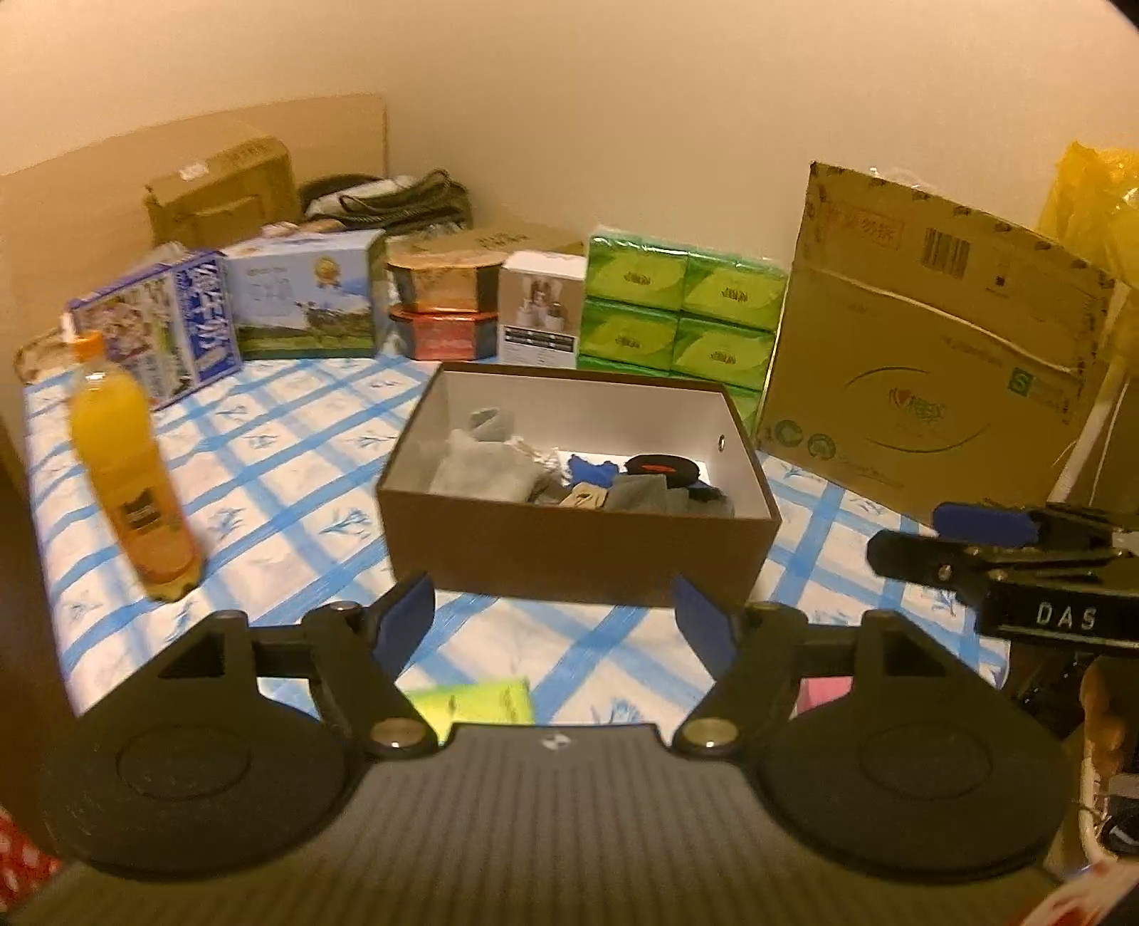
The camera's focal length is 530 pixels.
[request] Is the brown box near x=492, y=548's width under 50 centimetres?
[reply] Yes.
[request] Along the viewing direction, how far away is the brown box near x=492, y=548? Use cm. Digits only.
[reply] 44.3
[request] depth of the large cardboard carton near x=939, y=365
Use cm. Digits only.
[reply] 49.1
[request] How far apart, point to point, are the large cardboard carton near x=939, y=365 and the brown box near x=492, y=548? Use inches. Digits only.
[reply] 20.8
